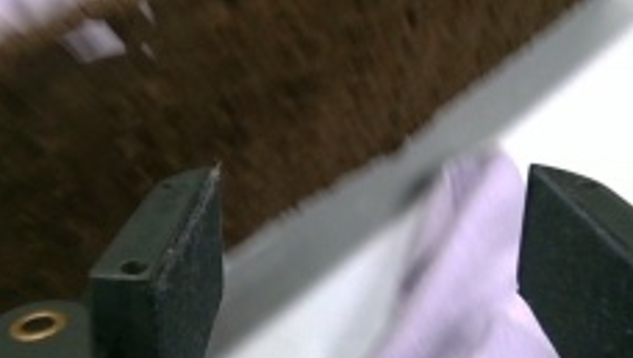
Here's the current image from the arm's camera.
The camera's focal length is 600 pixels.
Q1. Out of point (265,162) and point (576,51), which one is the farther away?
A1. point (576,51)

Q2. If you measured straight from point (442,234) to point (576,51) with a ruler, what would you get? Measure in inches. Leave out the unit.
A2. 5.8

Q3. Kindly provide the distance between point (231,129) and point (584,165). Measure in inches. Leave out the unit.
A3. 6.6

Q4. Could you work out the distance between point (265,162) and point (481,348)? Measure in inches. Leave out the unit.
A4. 3.5

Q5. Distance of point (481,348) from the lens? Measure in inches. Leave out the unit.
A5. 7.4

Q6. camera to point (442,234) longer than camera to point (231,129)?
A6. yes

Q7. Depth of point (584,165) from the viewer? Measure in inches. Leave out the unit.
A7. 10.1

